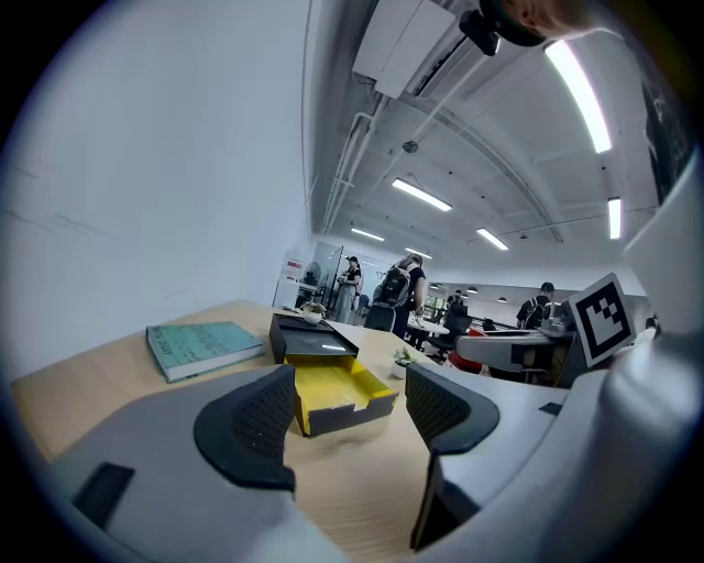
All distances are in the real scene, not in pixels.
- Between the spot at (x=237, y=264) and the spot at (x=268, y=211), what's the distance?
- Approximately 526 mm
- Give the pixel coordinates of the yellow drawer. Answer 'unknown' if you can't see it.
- (x=329, y=390)
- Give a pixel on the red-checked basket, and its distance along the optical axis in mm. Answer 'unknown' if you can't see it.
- unknown
